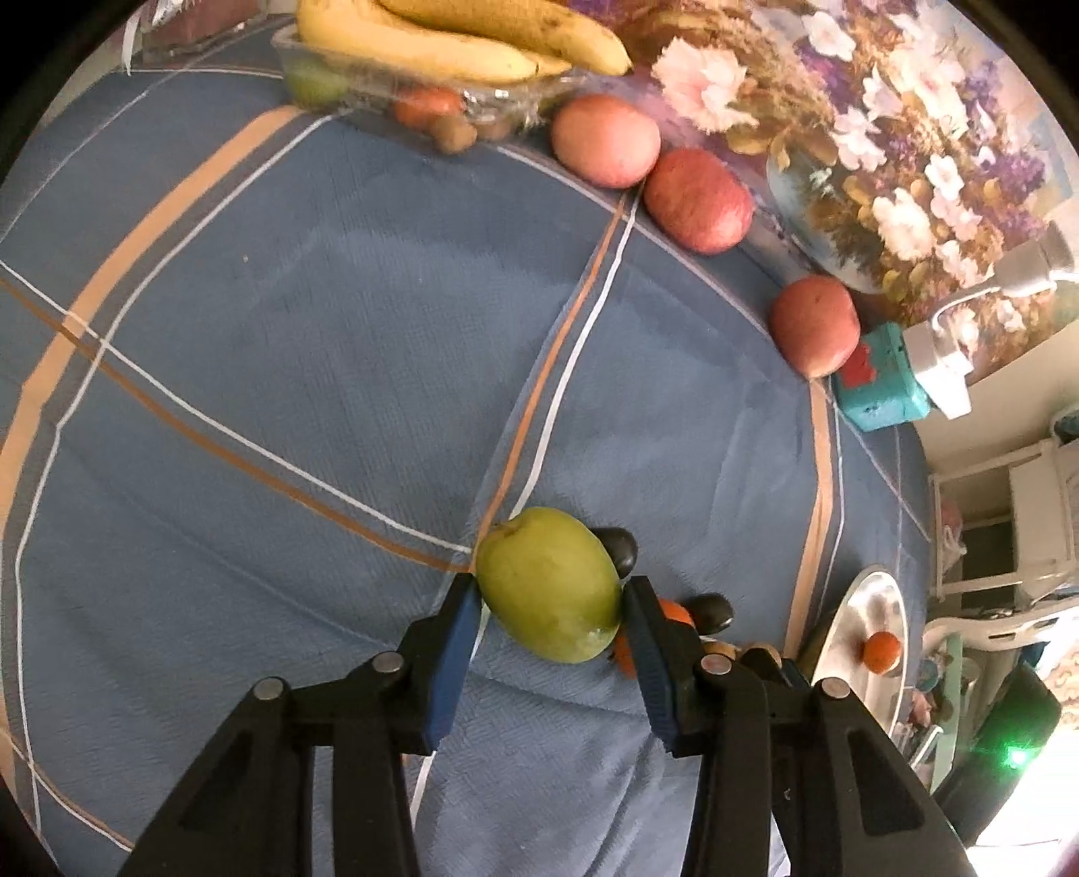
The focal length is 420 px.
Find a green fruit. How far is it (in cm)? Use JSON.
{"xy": [548, 579], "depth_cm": 9.6}
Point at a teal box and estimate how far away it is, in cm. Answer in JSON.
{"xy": [878, 391], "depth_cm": 26.8}
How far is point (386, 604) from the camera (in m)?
0.128
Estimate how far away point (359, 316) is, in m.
0.143
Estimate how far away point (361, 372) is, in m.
0.140
